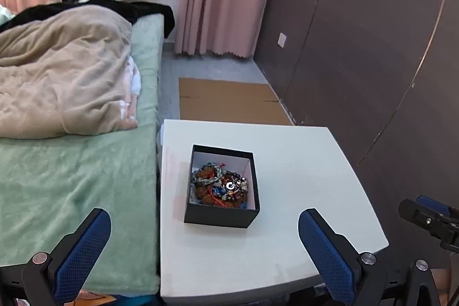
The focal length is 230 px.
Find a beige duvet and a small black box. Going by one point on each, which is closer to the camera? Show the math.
Beige duvet: at (30, 92), depth ~ 40.3 cm
Small black box: at (219, 215), depth ~ 31.1 cm
Depths: 31.1 < 40.3
Closer to the camera: small black box
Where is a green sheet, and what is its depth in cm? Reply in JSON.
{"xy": [30, 182], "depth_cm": 32.4}
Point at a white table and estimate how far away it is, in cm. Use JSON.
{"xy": [293, 168], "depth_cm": 44.6}
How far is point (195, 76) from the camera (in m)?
1.571
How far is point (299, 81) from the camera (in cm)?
123.6
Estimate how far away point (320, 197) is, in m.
0.399
